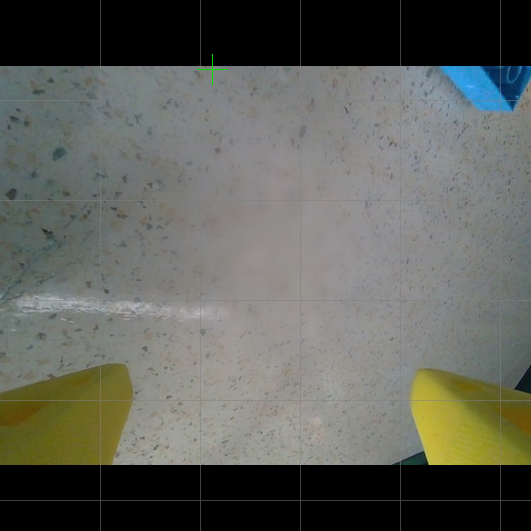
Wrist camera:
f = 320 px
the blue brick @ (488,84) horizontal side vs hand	right
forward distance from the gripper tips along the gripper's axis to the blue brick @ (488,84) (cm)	12
